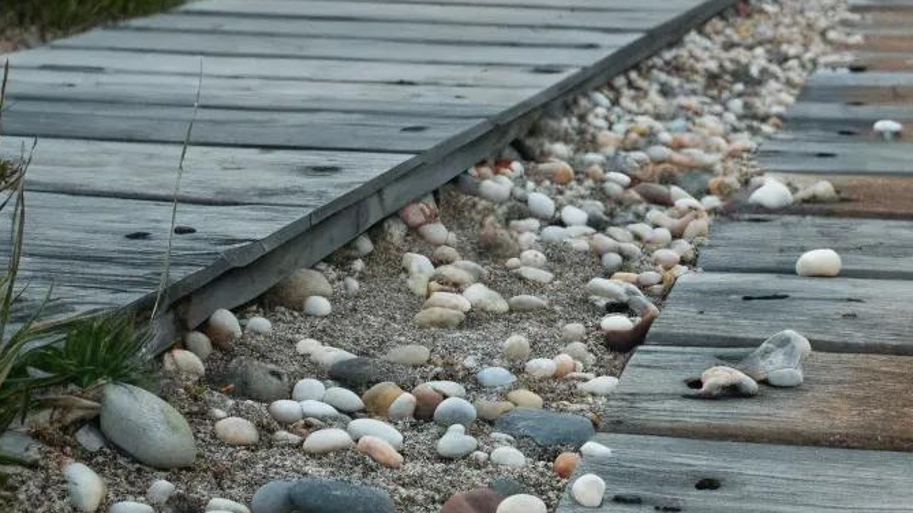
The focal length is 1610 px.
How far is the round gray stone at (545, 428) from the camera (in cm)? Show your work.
Opposite edges: (497, 421), (591, 437)
True span ≈ 13.2 cm
Span in pixels = √((591 − 497)² + (437 − 421)²) = 95 px
Depth = focal length × true span / span in pixels = 1610 × 13.2 / 95 = 223.7 cm
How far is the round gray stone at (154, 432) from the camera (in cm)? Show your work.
Opposite edges: (99, 406), (197, 456)
True span ≈ 13.7 cm
Span in pixels = √((197 − 99)² + (456 − 406)²) = 110 px
Depth = focal length × true span / span in pixels = 1610 × 13.7 / 110 = 200.5 cm
